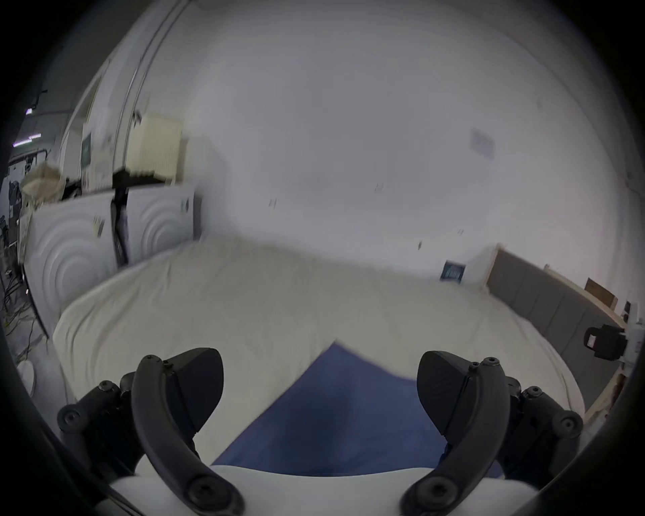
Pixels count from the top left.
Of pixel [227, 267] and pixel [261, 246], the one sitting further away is pixel [261, 246].
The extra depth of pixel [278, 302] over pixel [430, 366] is 0.54 meters.
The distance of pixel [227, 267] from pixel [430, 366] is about 0.85 meters.
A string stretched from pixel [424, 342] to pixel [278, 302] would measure 0.50 meters.
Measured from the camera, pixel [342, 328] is 0.55 meters away.
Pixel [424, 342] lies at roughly 0.51 meters from the camera.
